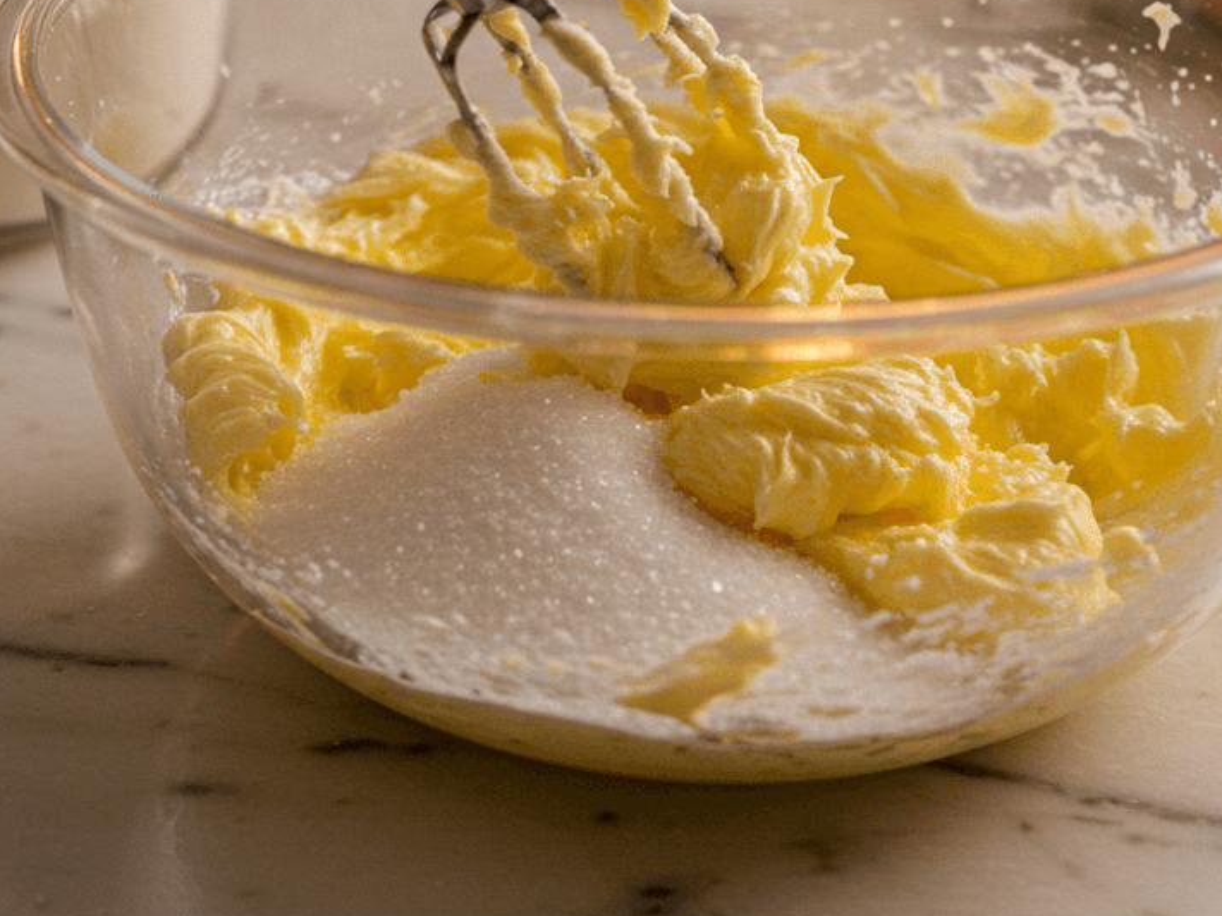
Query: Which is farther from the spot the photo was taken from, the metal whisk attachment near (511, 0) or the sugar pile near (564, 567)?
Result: the metal whisk attachment
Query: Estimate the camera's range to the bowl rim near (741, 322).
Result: 46.5 cm
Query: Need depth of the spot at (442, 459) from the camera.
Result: 52.8 cm
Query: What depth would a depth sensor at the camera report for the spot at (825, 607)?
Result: 51.7 cm
